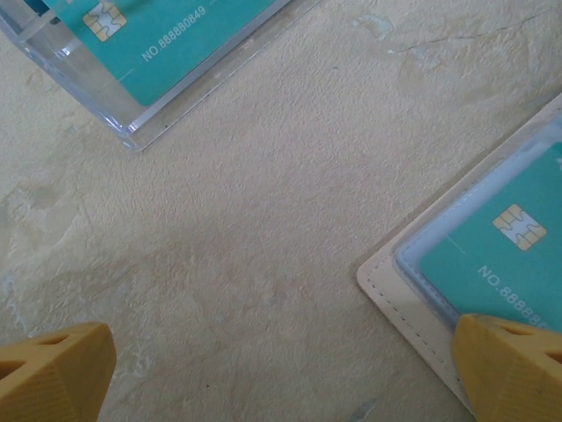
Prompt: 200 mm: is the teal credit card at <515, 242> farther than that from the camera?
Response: no

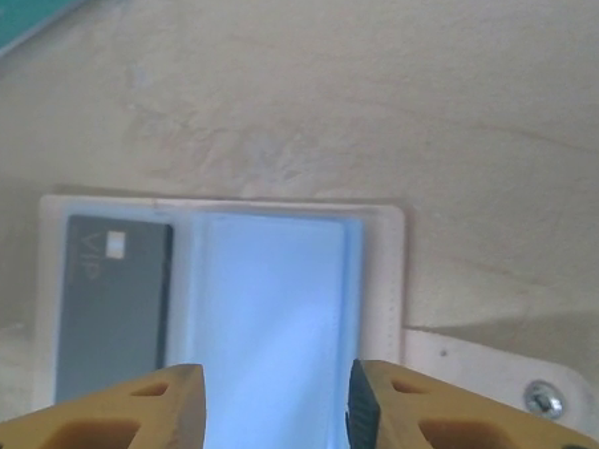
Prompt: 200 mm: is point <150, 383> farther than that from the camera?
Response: no

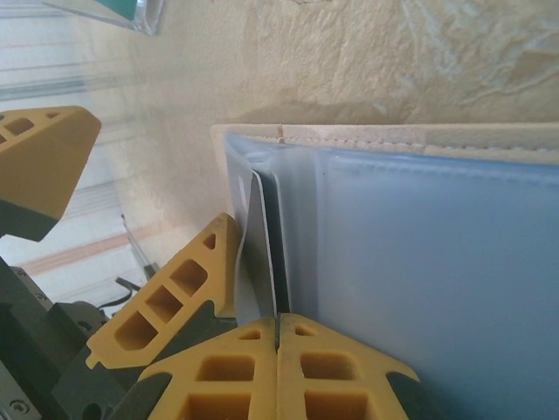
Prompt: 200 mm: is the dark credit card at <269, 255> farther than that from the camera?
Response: no

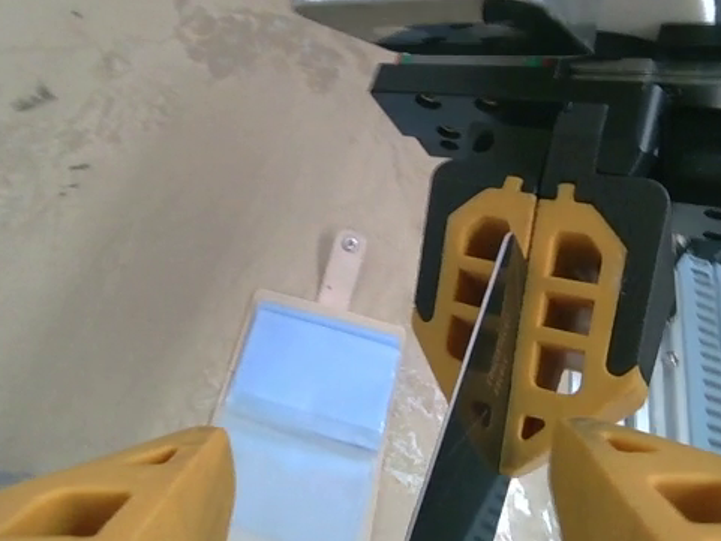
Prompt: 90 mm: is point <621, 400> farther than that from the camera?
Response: yes

